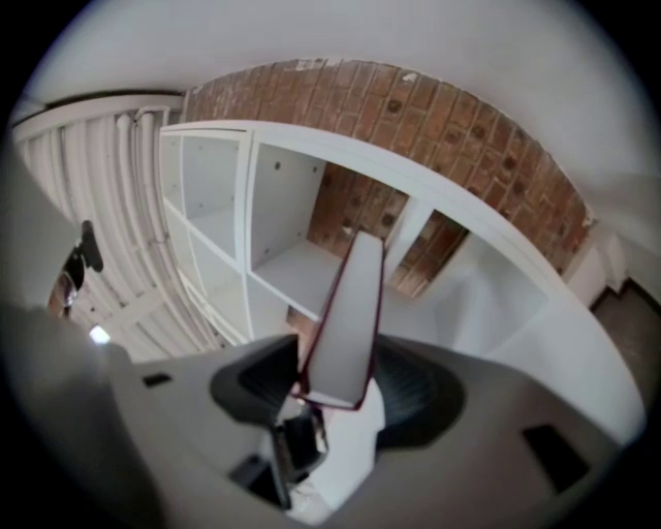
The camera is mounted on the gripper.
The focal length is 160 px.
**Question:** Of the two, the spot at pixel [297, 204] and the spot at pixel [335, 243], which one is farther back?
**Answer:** The spot at pixel [335, 243].

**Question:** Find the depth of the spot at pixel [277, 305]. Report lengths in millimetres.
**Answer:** 608 mm.

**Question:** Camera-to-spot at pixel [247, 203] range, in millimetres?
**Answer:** 226 mm.

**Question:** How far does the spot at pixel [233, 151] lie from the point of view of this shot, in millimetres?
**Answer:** 384 mm.

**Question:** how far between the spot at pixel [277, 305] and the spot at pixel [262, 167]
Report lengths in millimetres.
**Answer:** 530 mm.

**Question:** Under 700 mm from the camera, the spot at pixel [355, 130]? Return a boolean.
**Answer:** True

